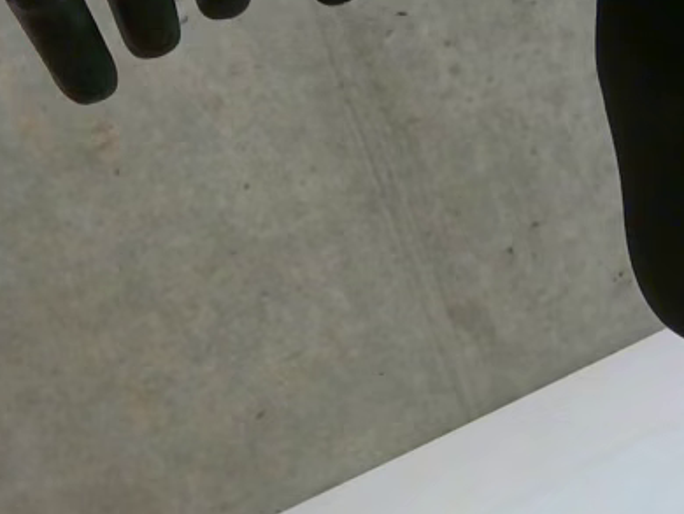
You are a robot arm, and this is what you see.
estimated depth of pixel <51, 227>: 64.8 centimetres
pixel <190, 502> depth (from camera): 69.1 centimetres
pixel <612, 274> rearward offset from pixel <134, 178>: 10.6 centimetres
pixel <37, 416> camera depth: 65.8 centimetres
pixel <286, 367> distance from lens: 70.1 centimetres
